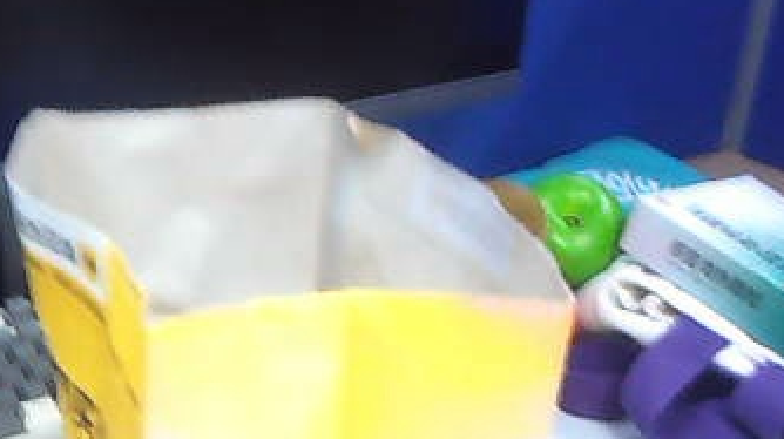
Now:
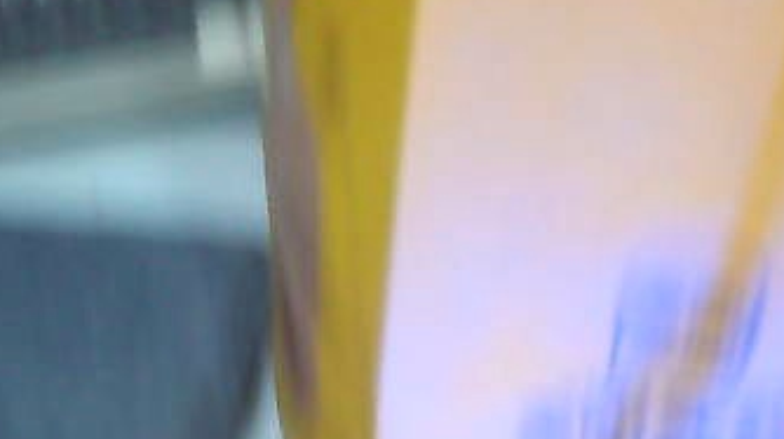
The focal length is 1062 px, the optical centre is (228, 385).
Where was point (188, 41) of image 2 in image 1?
[17, 416]
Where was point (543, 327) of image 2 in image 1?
out of view
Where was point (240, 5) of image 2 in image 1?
[57, 382]
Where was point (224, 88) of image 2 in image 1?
out of view
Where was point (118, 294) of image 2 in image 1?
out of view
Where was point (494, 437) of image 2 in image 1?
out of view
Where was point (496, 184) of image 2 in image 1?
out of view
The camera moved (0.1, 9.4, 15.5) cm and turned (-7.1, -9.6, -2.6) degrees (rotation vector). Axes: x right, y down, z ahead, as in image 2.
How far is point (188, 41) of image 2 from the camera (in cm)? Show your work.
Match in image 1: (17, 416)
Lens distortion: small
Without the rotation = (17, 416) rotated by (7.1, 9.6, 2.6) degrees = (199, 279)
Disparity in y = 279 − 41 = 238 px
Pixels from centre = 279 − 385 = -106 px
Depth = (focal length × move down − pixels from centre × move ahead) / disparity = (1062 × 9.4 − (-106) × 15.5) / 238 = (9982.8 − (-1643)) / 238 = 11625.8 / 238 = 48.8 cm
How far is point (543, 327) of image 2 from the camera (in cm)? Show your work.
Match in image 1: out of view, so can't triangulate
Estimated depth ≈ 14.8 cm
